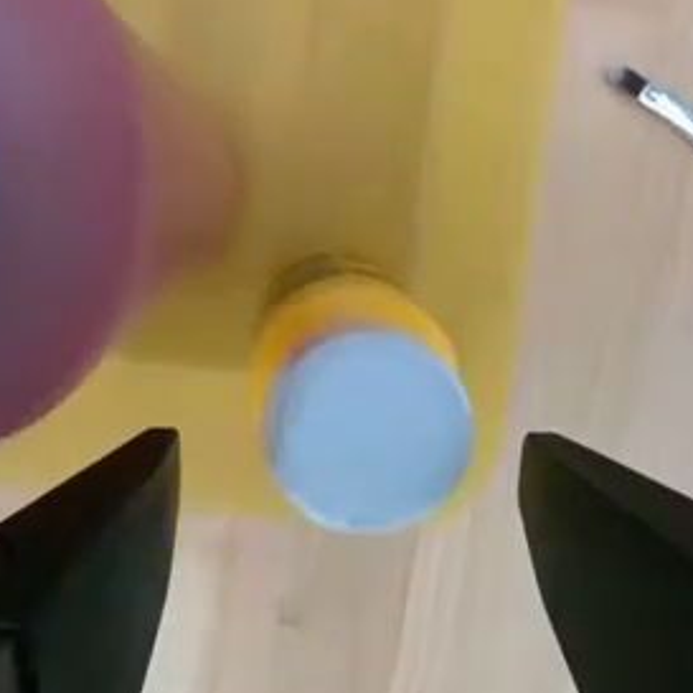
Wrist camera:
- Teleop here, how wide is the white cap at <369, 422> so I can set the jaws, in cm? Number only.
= 2.6
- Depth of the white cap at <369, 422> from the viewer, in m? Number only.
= 0.104
